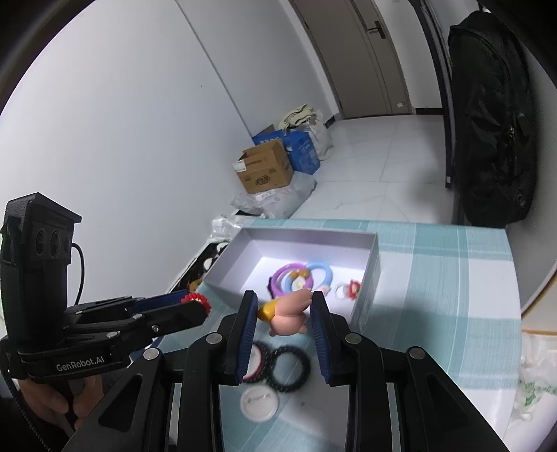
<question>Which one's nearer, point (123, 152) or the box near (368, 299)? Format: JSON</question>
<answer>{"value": "box near (368, 299)"}</answer>
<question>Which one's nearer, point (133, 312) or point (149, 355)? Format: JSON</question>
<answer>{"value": "point (149, 355)"}</answer>
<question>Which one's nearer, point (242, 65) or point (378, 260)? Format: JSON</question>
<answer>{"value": "point (378, 260)"}</answer>
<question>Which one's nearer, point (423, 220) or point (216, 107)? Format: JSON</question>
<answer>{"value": "point (423, 220)"}</answer>
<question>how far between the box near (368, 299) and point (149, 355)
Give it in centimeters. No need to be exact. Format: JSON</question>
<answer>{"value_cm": 18}</answer>
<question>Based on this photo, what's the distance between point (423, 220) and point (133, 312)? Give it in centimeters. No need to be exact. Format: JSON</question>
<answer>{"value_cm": 95}</answer>
